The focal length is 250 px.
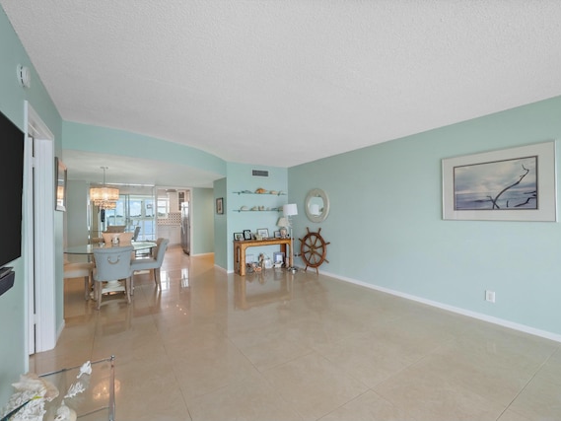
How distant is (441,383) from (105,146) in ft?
14.2

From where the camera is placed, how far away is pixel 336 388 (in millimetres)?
1826

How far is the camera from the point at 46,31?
1.46 m

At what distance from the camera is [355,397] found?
1.75m

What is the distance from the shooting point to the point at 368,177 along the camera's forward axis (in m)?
4.32

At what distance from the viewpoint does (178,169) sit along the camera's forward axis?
14.1 ft

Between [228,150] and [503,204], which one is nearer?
[503,204]

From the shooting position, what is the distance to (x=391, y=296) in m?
3.89

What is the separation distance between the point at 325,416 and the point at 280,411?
0.94 ft

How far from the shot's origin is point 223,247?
5.54 metres

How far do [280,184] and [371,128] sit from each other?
2.99 meters

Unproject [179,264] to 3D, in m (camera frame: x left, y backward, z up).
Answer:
(2.58, -6.15, -1.38)

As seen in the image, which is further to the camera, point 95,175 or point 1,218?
point 95,175

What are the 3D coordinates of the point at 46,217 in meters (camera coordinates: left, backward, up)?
(2.20, -2.20, -0.07)

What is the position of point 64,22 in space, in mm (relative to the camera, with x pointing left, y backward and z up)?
(1290, -1400, 1121)

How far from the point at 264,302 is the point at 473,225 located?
2857mm

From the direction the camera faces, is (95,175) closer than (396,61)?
No

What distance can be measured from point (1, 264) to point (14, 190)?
0.38 m

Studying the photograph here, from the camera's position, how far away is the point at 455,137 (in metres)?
3.29

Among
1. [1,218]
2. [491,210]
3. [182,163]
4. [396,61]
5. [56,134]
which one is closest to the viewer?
[1,218]

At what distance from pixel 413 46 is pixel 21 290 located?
10.0ft

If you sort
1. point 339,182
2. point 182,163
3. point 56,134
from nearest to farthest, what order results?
point 56,134
point 182,163
point 339,182

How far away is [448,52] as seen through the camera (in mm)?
1832
